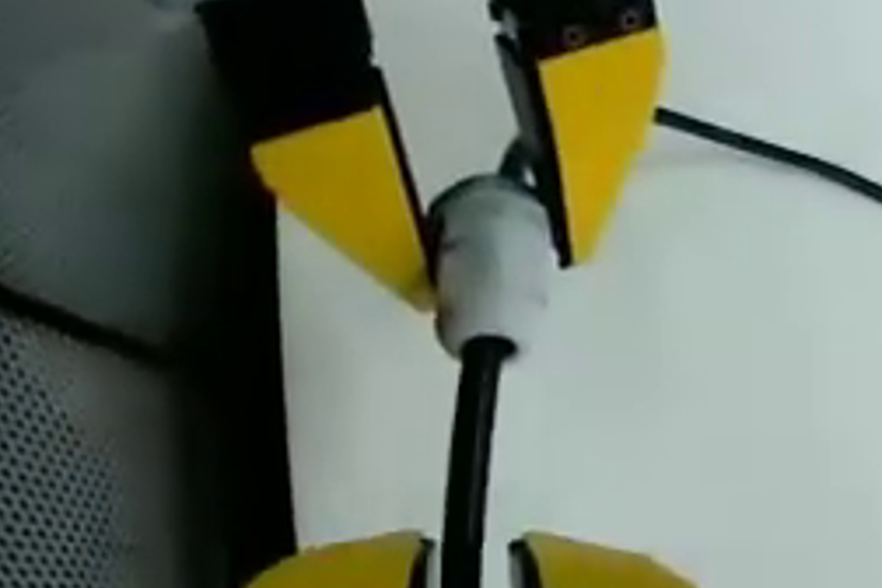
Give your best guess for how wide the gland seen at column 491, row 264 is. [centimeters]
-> 2.0 cm
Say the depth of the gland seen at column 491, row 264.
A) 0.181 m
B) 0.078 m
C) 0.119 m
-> C
